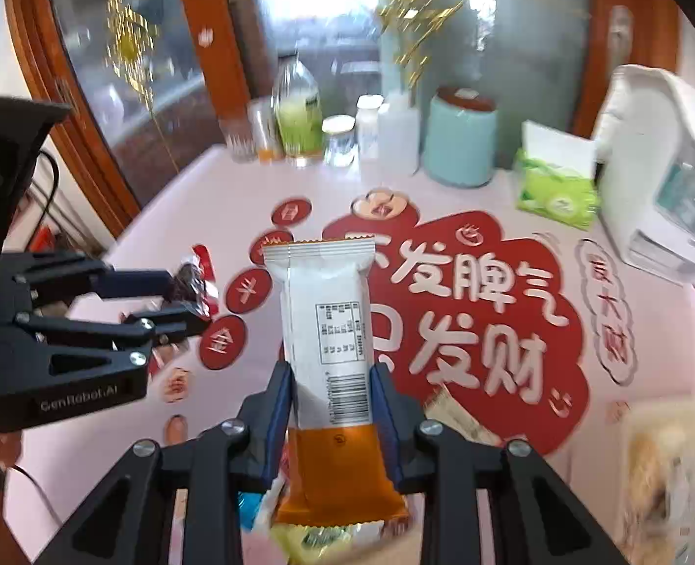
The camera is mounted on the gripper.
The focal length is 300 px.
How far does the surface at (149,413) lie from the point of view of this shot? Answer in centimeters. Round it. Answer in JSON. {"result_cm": 24}
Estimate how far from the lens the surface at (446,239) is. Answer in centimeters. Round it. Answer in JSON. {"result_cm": 36}
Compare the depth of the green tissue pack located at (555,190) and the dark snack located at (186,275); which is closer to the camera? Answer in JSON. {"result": "dark snack"}
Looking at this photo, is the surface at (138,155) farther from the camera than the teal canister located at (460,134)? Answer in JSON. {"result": true}
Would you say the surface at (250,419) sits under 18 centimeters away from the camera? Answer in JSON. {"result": true}
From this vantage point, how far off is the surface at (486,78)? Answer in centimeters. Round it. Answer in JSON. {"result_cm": 37}
